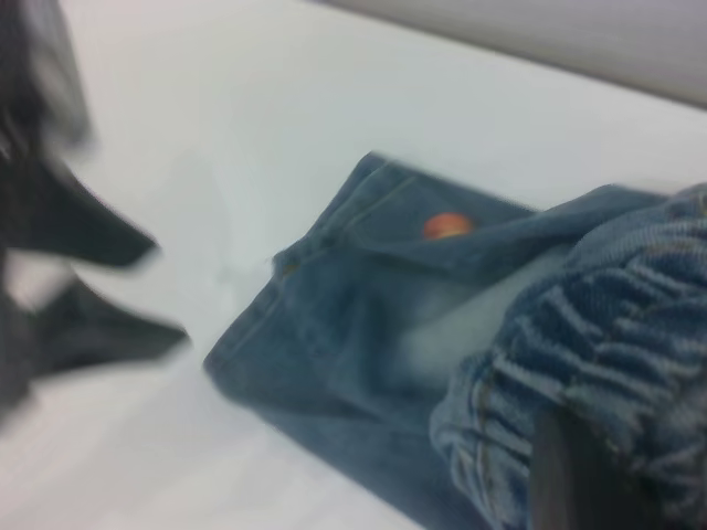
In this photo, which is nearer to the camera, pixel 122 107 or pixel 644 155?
pixel 644 155

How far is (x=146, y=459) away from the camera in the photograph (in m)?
0.418

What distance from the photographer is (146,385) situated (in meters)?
0.442

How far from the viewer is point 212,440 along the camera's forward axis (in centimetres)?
40.2

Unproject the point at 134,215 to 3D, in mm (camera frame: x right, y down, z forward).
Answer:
(-162, -42, 513)

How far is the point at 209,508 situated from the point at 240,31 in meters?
0.371

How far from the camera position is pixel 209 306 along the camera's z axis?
44.6cm

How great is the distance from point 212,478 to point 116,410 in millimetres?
94

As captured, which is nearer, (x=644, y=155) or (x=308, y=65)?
(x=644, y=155)

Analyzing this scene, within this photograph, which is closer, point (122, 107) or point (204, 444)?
point (204, 444)

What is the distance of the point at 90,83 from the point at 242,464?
394 millimetres

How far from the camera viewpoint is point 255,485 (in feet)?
1.240

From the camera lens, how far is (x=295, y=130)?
0.480 metres

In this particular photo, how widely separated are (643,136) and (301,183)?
212mm

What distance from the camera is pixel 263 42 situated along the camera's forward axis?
1.752 ft

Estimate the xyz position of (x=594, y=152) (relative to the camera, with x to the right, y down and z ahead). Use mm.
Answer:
(136, -65, 373)

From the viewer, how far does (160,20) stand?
0.601 meters
